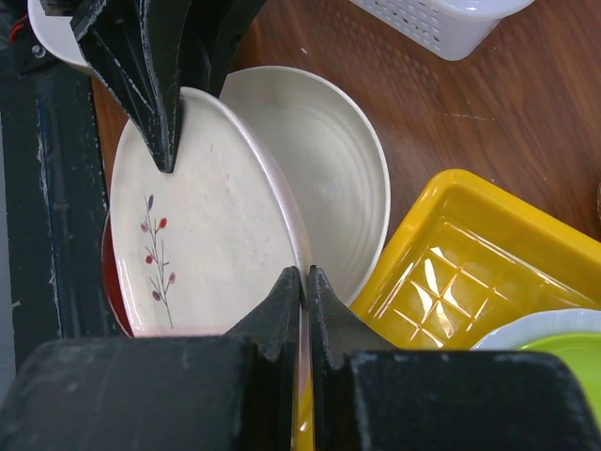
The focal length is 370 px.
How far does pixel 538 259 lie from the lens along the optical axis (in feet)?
0.825

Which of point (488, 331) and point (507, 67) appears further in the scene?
point (507, 67)

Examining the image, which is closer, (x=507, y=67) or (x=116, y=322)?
(x=507, y=67)

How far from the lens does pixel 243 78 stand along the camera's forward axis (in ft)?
0.882

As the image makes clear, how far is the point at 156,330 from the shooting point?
0.241m

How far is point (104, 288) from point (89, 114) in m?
0.197

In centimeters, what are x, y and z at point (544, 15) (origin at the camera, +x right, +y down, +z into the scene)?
(19.9, -18.2, 30.8)

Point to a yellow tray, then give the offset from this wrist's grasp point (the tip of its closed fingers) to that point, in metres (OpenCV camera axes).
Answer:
(451, 253), offset (0.111, -0.001, 0.132)

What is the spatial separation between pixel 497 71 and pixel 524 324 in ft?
0.683

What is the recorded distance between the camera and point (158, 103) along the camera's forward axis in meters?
0.186

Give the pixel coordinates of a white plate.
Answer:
[328, 160]

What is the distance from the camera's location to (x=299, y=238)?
157mm

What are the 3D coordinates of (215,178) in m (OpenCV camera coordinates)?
(-0.049, -0.028, 0.194)

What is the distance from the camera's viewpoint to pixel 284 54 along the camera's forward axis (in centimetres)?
35.2

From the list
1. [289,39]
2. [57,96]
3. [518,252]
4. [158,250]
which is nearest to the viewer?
[158,250]

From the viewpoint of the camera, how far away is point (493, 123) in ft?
0.977

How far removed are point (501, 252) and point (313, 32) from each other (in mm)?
260

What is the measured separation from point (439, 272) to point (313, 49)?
23.4 cm

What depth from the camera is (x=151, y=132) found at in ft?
0.678
